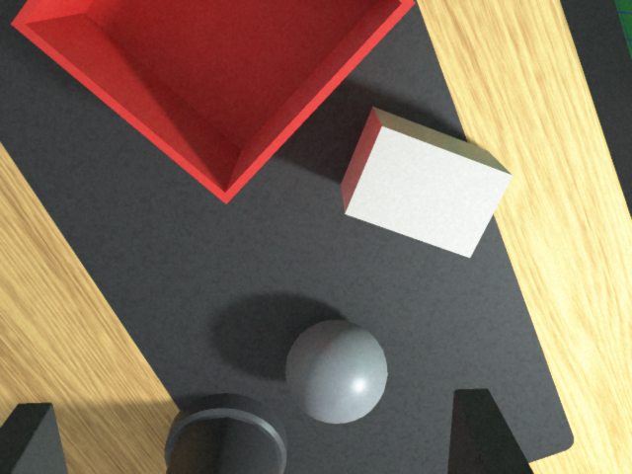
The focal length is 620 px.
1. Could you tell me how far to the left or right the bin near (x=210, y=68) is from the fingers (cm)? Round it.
Left: 4 centimetres.
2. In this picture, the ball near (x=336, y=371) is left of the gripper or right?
Right.
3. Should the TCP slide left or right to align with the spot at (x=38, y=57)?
Left.
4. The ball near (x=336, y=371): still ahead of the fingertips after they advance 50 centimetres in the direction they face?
No.
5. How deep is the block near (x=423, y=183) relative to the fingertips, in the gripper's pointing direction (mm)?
228 millimetres.
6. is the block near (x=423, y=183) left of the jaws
No.
